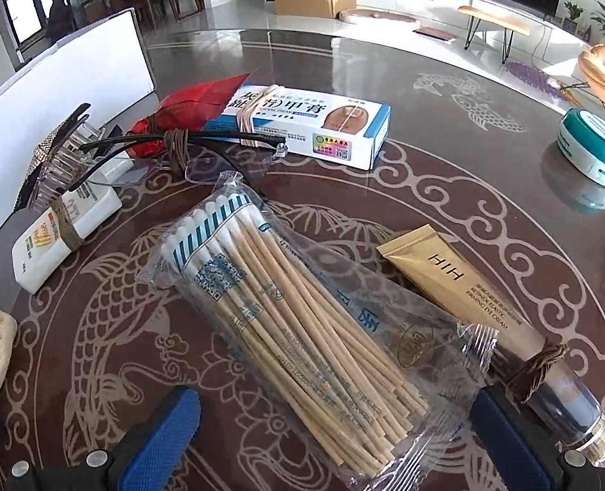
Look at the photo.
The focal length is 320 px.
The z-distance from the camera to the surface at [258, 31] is 38.8 cm.
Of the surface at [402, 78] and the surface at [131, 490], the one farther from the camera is the surface at [402, 78].
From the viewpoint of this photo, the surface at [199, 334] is 12.1 cm away.
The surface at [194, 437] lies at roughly 9.6 cm from the camera.
